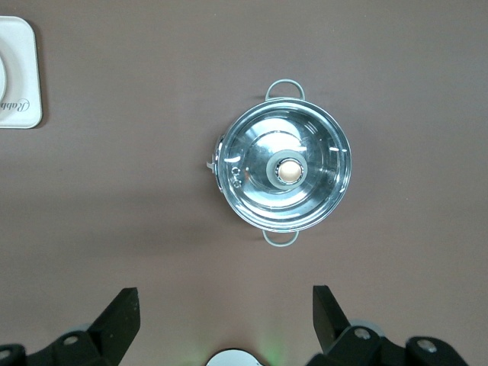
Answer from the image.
Input: Before the grasp: does the pot fit within a 5 inches grip aperture? Reply YES or NO.
Output: NO
Input: Could you estimate how far the pot is from the camera (inches)? Answer in a sentence.
Output: I'd say 18.9 inches.
